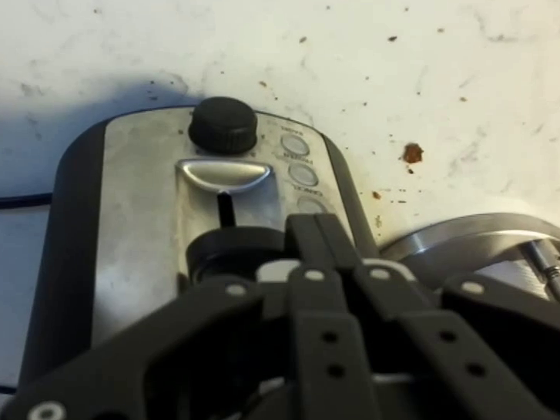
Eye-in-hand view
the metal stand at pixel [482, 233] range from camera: 34.1 cm
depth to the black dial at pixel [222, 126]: 21.8 cm
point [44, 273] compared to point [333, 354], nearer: Point [333, 354]
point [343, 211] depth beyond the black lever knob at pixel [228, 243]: 3.5 cm
